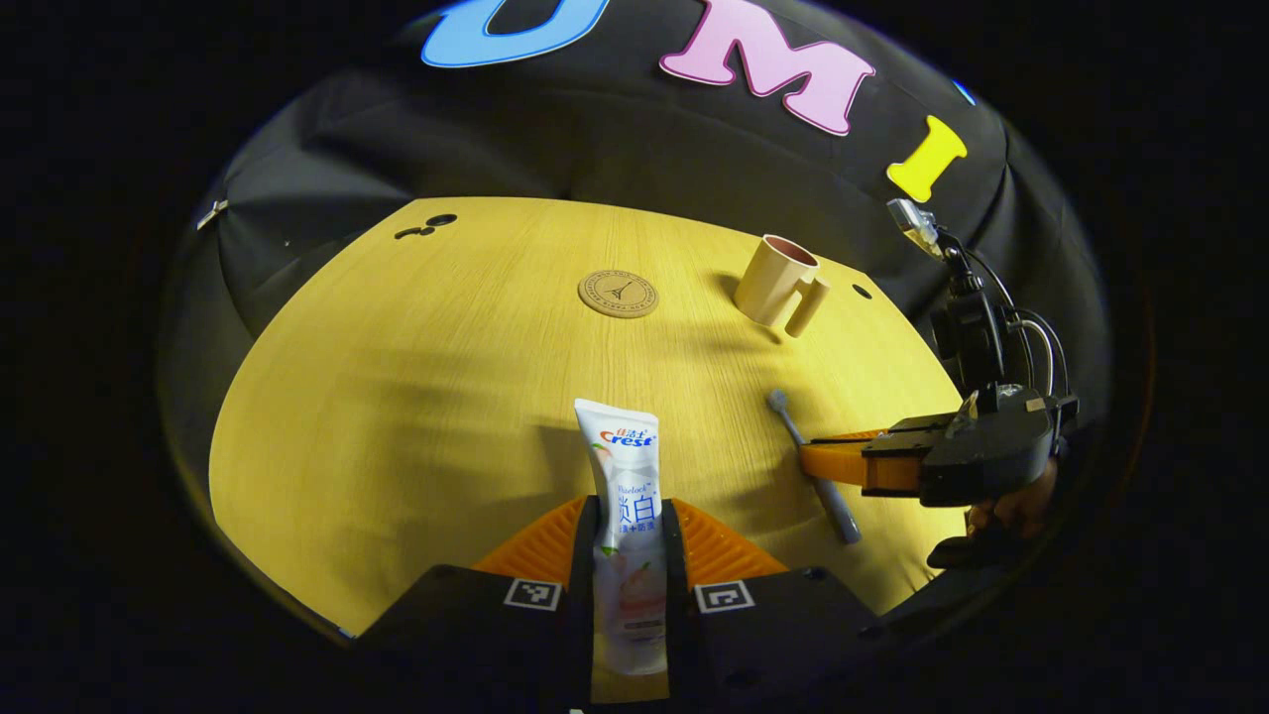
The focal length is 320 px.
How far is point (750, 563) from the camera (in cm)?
8.0
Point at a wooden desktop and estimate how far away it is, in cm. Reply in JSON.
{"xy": [396, 398], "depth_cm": 19.8}
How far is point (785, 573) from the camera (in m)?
0.065
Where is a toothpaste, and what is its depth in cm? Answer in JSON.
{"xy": [628, 496], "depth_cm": 12.5}
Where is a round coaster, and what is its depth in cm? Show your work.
Position in the image: (617, 294)
Edge pixels: (578, 294), (657, 294)
Size in pixels = 657 - 578 = 79 px
True size ≈ 8.8 cm
Distance from the camera = focal length × true size / size in pixels = 320 × 8.8 / 79 = 35.6 cm
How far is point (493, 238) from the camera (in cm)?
37.5
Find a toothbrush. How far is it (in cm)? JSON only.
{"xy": [833, 506], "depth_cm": 20.1}
